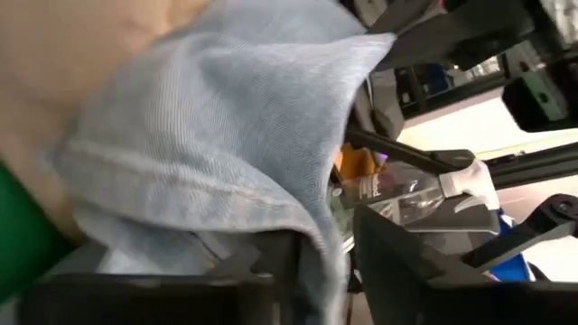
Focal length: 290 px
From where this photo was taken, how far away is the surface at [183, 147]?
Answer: Maybe 12.1 centimeters.
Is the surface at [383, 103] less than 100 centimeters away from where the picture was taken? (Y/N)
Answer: Y.
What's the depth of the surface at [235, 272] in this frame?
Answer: Depth: 5.8 centimeters.
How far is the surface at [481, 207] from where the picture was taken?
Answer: It's 39.0 centimeters away.
